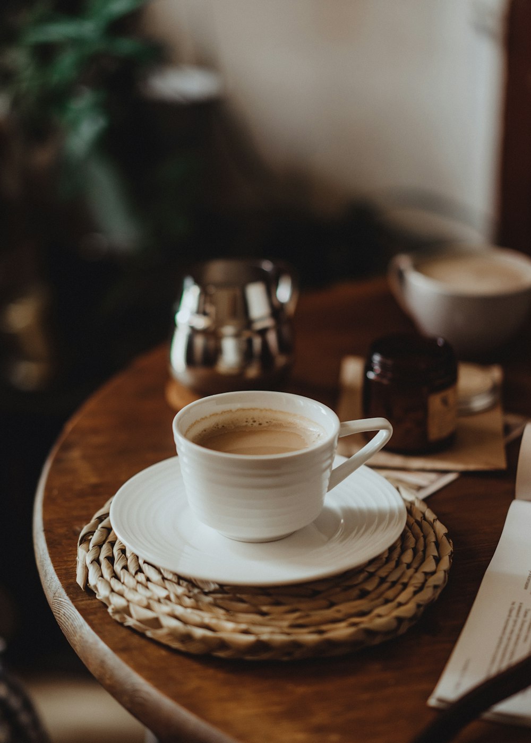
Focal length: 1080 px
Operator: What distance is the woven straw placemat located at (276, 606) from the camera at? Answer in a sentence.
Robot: The camera sees the woven straw placemat located at (276, 606) at a depth of 527 millimeters.
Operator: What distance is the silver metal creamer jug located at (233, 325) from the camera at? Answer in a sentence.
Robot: The camera sees the silver metal creamer jug located at (233, 325) at a depth of 762 millimeters.
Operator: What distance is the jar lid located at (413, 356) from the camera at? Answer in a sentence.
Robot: The camera sees the jar lid located at (413, 356) at a depth of 700 millimeters.
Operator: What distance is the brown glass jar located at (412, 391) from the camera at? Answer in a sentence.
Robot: The camera sees the brown glass jar located at (412, 391) at a depth of 672 millimeters.
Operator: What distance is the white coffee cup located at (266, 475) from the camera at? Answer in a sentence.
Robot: The camera sees the white coffee cup located at (266, 475) at a depth of 530 millimeters.
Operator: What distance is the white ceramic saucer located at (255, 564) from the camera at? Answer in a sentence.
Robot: The camera sees the white ceramic saucer located at (255, 564) at a depth of 538 millimeters.
